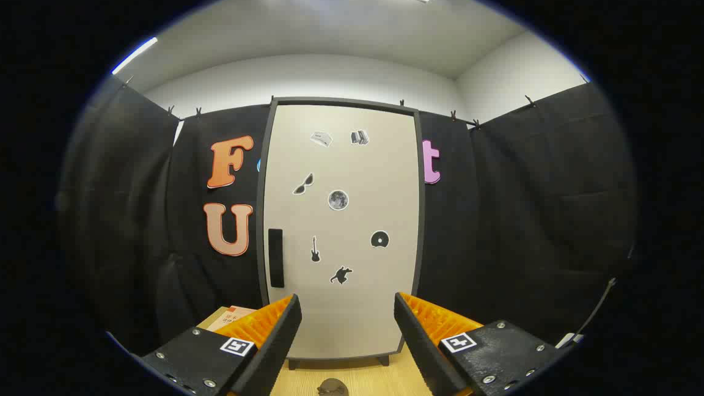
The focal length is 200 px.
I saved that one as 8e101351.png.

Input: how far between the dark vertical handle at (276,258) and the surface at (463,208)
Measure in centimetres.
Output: 107.0
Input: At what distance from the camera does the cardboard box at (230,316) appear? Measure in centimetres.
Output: 55.4
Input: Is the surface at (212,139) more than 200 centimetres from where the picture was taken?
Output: No
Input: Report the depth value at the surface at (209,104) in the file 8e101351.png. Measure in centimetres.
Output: 96.8
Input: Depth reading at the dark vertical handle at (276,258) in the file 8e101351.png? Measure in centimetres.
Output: 37.1
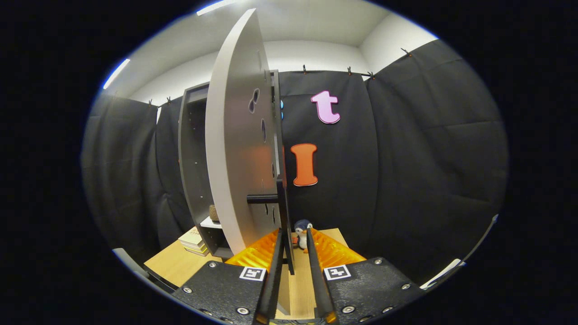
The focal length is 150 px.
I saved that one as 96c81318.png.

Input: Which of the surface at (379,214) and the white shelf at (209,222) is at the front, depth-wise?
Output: white shelf at (209,222)
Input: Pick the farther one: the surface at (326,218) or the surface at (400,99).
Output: surface at (326,218)
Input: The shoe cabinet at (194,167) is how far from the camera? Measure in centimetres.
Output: 51.1
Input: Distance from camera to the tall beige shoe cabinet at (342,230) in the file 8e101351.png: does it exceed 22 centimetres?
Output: Yes
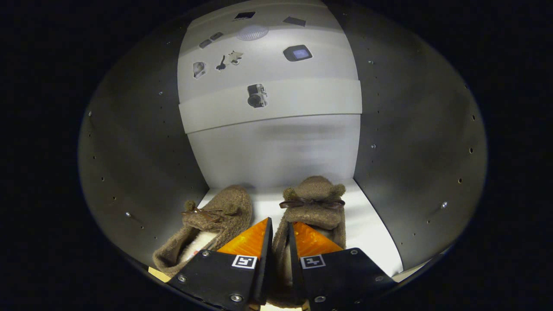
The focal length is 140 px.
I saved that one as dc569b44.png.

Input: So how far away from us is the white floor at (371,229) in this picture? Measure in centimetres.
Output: 16.0
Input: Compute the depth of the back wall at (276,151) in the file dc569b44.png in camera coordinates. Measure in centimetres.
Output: 26.3
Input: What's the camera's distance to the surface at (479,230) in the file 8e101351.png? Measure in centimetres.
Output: 106.0
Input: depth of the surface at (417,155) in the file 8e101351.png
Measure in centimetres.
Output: 46.8
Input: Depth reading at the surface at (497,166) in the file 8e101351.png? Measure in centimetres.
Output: 99.4
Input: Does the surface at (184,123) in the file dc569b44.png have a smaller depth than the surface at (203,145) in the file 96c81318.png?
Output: Yes
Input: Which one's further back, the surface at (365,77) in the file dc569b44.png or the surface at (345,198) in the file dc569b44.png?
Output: surface at (345,198) in the file dc569b44.png
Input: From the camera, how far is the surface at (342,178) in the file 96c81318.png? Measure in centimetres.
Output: 100.4
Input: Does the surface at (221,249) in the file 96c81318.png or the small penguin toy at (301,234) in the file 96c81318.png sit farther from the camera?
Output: small penguin toy at (301,234) in the file 96c81318.png
